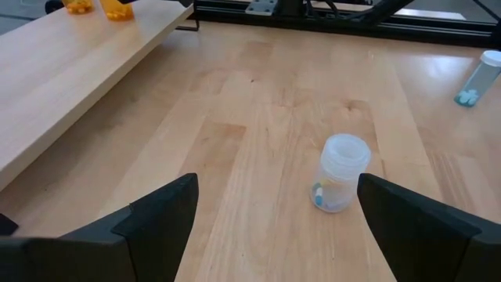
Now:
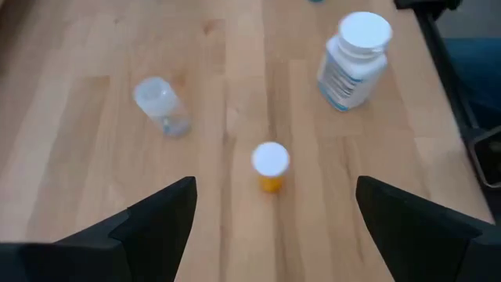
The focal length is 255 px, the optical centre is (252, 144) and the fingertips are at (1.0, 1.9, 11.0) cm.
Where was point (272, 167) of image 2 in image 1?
out of view
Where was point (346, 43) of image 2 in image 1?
out of view
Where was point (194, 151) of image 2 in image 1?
[355, 235]
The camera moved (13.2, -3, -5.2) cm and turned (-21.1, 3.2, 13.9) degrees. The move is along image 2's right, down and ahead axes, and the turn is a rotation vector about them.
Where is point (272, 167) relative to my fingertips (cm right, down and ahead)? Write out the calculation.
Match in image 1: out of view, so can't triangulate
Estimated depth ≈ 18.0 cm
Right of the camera = (x - centre x) * depth / focal length = (272 - 252) * 18.0 / 255 = 1.4 cm
Down from the camera = (y - centre y) * depth / focal length = (167 - 144) * 18.0 / 255 = 1.6 cm
From the fingertips = (right, down, depth) - fingertips = (1.4, 1.6, 18.0) - (1.0, 1.9, 11.0) = (0.4, -0.3, 7.0) cm
Would closing now pinch that exact spot? no
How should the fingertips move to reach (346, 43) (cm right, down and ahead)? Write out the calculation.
Match in image 1: out of view, so can't triangulate
Estimated depth ≈ 19.8 cm
Right of the camera = (x - centre x) * depth / focal length = (346 - 252) * 19.8 / 255 = 7.3 cm
Down from the camera = (y - centre y) * depth / focal length = (43 - 144) * 19.8 / 255 = -7.8 cm
From the fingertips = (right, down, depth) - fingertips = (7.3, -7.8, 19.8) - (1.0, 1.9, 11.0) = (6.3, -9.7, 8.8) cm
Would closing now pinch that exact spot? no
